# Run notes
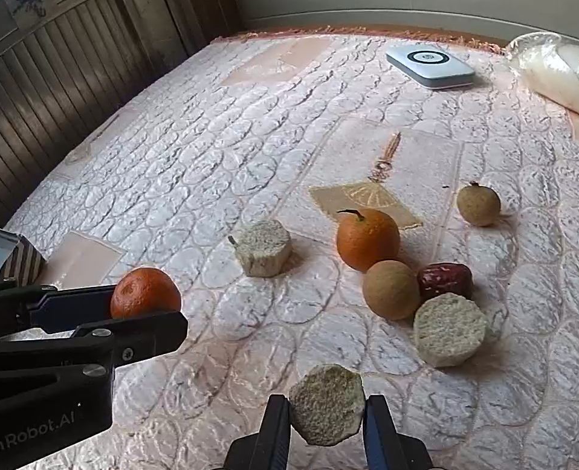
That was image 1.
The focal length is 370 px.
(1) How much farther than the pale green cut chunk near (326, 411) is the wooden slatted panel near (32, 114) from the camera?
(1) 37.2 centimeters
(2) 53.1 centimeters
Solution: (1) 37.2 centimeters
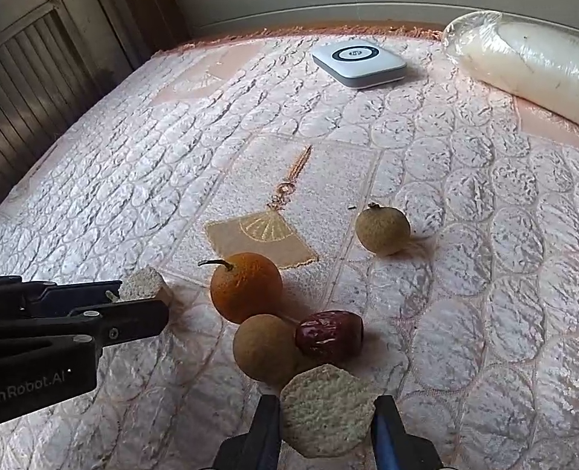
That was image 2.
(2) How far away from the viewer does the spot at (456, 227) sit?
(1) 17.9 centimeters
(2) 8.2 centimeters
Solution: (1) 17.9 centimeters
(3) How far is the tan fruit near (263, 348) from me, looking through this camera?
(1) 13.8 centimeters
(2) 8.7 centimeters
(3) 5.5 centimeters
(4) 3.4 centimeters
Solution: (1) 13.8 centimeters
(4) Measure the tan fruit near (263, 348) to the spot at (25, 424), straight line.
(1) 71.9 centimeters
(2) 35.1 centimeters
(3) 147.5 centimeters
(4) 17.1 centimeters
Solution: (4) 17.1 centimeters
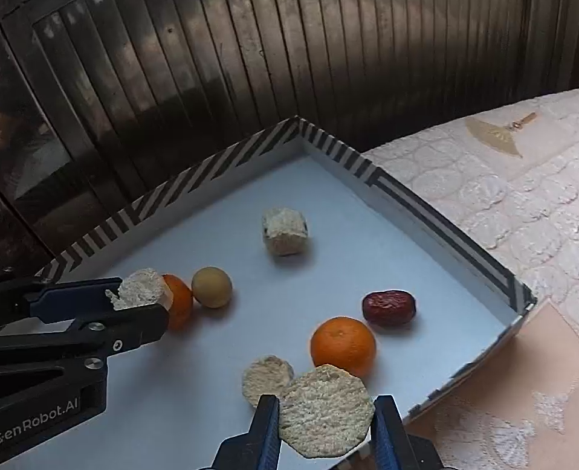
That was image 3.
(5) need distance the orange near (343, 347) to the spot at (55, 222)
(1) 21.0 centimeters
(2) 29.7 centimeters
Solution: (2) 29.7 centimeters
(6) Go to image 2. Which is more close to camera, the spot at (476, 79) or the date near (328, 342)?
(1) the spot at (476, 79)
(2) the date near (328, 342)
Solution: (2) the date near (328, 342)
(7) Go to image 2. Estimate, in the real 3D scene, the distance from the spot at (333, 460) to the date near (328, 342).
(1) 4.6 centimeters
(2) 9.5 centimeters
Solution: (1) 4.6 centimeters
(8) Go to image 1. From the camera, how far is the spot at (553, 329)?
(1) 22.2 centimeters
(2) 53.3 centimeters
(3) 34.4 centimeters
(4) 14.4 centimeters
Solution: (4) 14.4 centimeters
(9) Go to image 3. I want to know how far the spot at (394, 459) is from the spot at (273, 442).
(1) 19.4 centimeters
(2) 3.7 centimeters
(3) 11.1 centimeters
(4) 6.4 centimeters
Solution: (2) 3.7 centimeters
